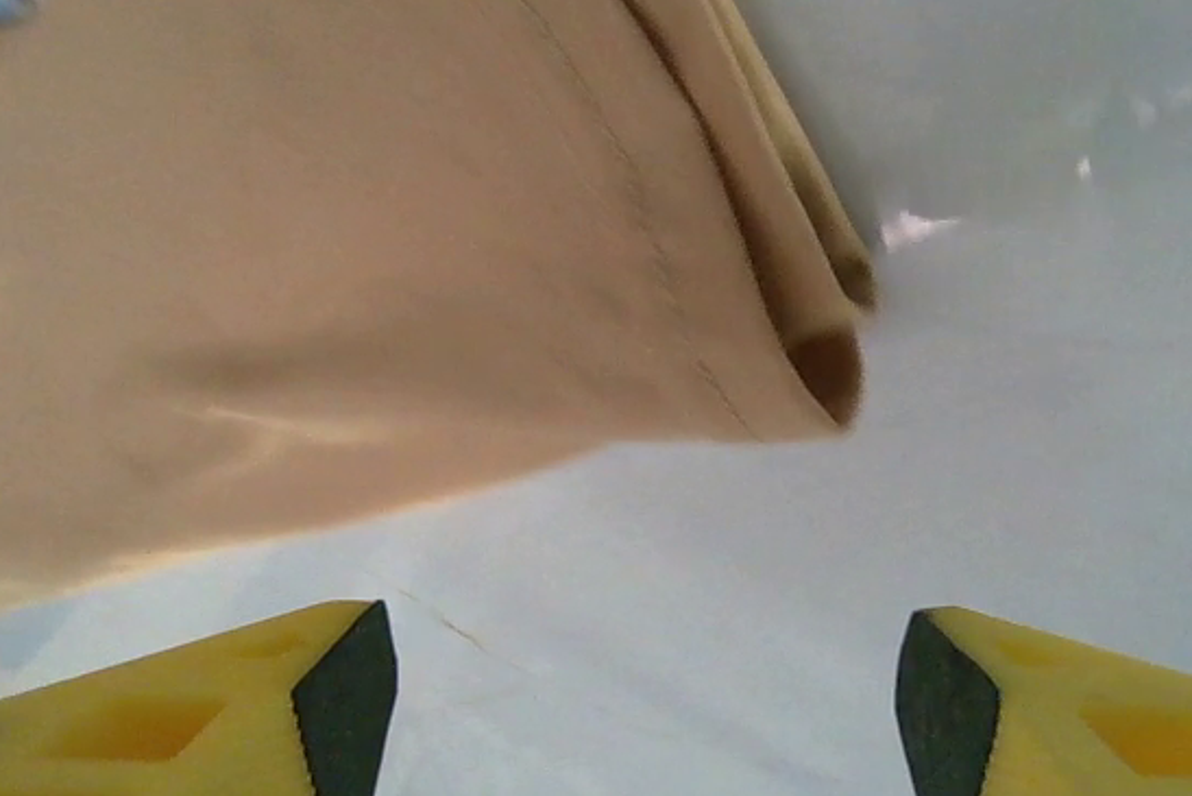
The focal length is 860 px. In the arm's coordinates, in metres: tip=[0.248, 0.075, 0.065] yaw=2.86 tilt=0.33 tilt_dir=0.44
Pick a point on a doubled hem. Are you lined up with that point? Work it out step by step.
Doubled hem: at (824, 363)
Spot straight below the gripper: (729, 345)
Error right in the picture ≈ 0.015 m
Error up in the picture ≈ 0.010 m (as if seen from straight overhead; perspective puts the point's pixel below the landing spot)
Picture right, in the arm's axes = (cos(yaw), sin(yaw)) = (cos(2.86), sin(2.86)) = (-0.961, 0.278)
Picture up, in the arm's axes = (-sin(yaw), cos(yaw)) = (-0.278, -0.961)
Move = error right * picture right + error up * picture up = 0.015 * (-0.961, 0.278) + 0.010 * (-0.278, -0.961) = (-0.017, -0.005) m
Target = tip + move = (0.248, 0.075) + (-0.017, -0.005) = (0.231, 0.070) m
Distance to move = sqrt((-0.017)^2 + (-0.005)^2) = 0.018 m
Lined up (within 0.02 m)? 0.018 < 0.02, so yes
